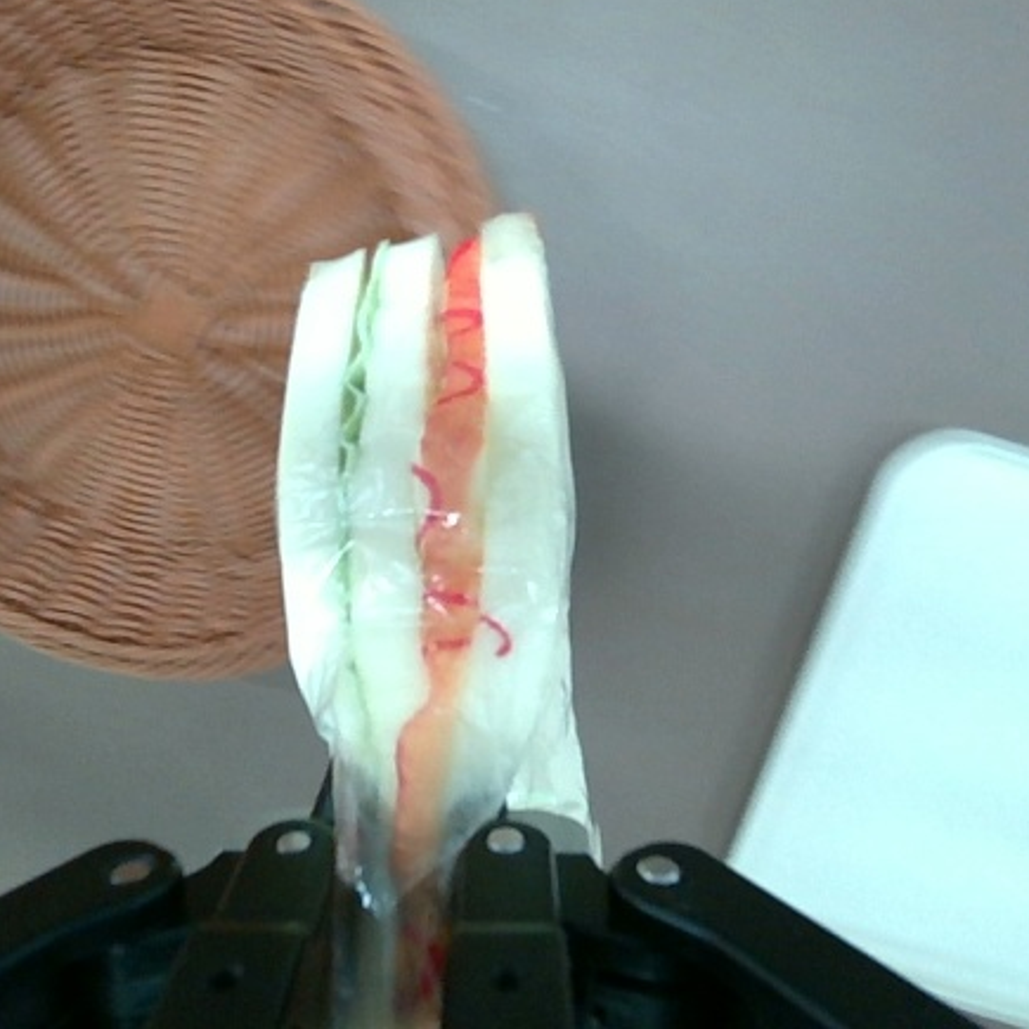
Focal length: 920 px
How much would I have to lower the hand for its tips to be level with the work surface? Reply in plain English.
The tips are 25.7 cm up.
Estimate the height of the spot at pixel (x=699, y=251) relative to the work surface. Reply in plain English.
Its height is 0.0 cm.
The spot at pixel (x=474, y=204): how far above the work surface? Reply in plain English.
It's 5.9 cm up.
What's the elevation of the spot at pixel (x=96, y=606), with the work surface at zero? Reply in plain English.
It's 3.7 cm up.
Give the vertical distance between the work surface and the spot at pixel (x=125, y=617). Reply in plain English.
It's 3.9 cm up.
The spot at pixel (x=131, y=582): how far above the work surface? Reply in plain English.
It's 2.4 cm up.
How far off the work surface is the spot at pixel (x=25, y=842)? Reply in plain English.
It's 0.0 cm up.
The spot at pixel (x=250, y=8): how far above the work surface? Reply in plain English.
It's 4.3 cm up.
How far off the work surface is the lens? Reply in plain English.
It's 40.3 cm up.
